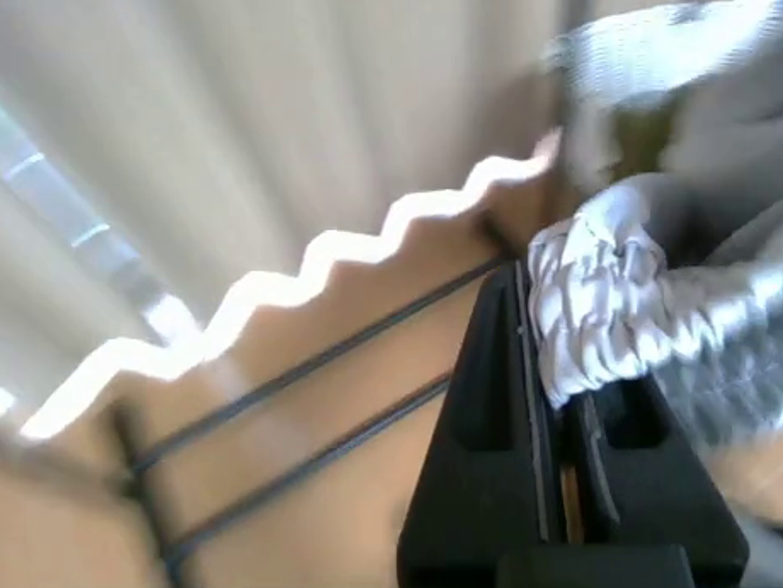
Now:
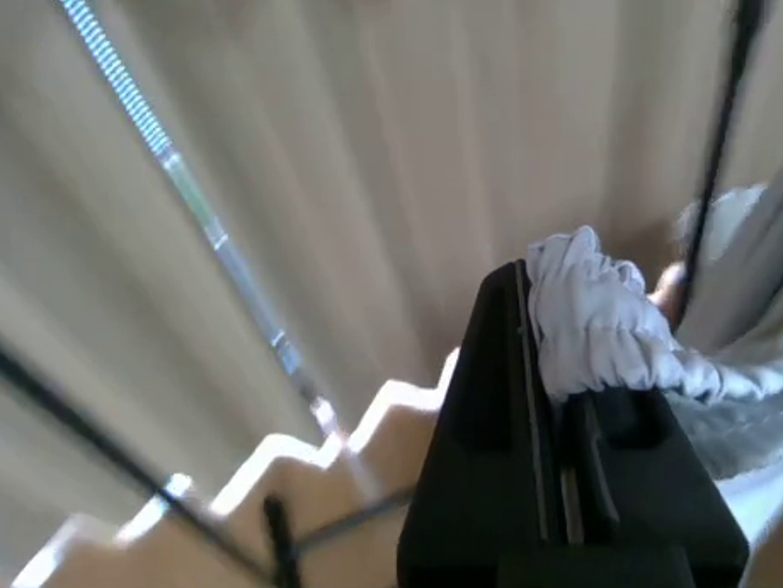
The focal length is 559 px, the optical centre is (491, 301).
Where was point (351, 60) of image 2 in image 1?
out of view
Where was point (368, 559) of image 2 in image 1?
[234, 463]
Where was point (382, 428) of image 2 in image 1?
[248, 328]
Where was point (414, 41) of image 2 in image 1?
out of view
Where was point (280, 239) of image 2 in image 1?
[49, 74]
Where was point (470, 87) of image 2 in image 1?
out of view
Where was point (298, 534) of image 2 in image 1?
[149, 441]
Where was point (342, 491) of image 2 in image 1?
[201, 393]
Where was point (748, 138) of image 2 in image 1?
out of view
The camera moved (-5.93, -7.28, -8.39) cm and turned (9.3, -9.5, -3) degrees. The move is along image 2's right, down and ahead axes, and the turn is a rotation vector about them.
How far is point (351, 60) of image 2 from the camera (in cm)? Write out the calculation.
Same point in image 1: out of view, so can't triangulate
Depth ≈ 68.4 cm
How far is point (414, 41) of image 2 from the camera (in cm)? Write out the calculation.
Same point in image 1: out of view, so can't triangulate
Depth ≈ 69.0 cm
